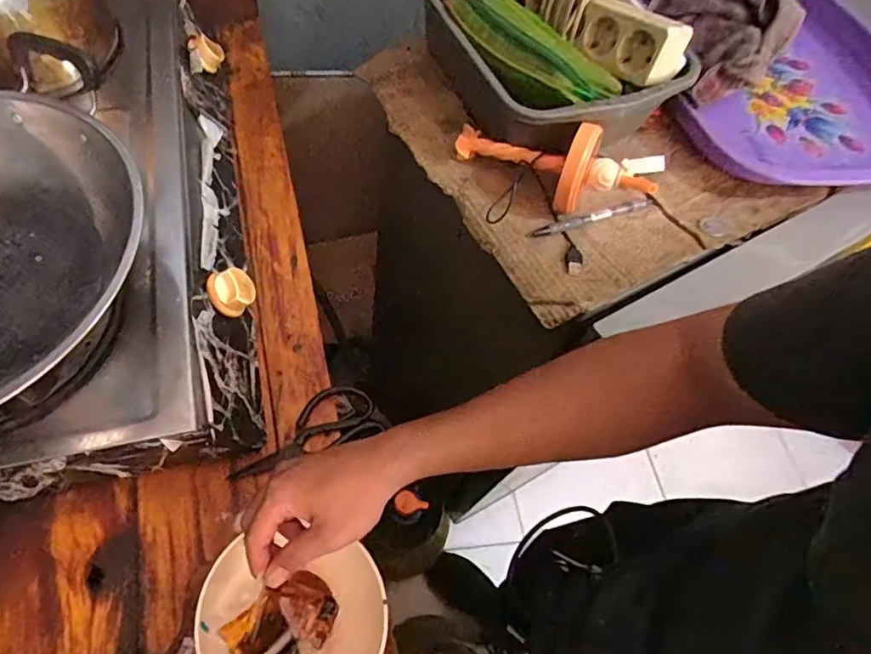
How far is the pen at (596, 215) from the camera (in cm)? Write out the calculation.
Edge pixels: (528, 235), (648, 200)
Physical span parallel to the image plane ≈ 12.7 cm
Span in pixels = √((648 − 528)² + (235 − 200)²) = 125 px
Focal length ≈ 530 px
Distance from the camera = focal length × physical span ÷ span in pixels = 530 × 12.7 ÷ 125 = 53.8 cm
